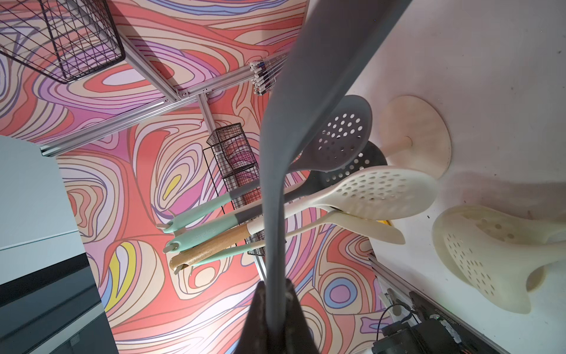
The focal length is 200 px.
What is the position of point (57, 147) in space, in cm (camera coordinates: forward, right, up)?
(68.0, -74.2, 9.5)

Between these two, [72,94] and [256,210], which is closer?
[256,210]

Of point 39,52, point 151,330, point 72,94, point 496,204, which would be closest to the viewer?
point 496,204

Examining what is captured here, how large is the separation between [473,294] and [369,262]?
40.6 cm

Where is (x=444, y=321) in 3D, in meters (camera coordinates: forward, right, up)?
(0.396, 0.343, -0.271)

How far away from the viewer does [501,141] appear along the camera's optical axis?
0.704 ft

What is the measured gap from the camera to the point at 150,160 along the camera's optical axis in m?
0.71

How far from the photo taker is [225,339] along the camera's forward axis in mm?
687

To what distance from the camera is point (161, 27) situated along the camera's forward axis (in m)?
0.46

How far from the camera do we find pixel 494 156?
0.23m

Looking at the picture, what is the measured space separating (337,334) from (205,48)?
967 mm

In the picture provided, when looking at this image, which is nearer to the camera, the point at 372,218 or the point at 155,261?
the point at 372,218

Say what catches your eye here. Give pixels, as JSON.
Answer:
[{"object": "skimmer", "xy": [276, 183]}]

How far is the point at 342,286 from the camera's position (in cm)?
70.6

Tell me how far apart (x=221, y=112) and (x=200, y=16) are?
0.953 feet

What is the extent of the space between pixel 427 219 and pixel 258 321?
0.42m

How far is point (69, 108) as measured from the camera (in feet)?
1.91

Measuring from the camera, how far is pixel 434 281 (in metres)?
0.41
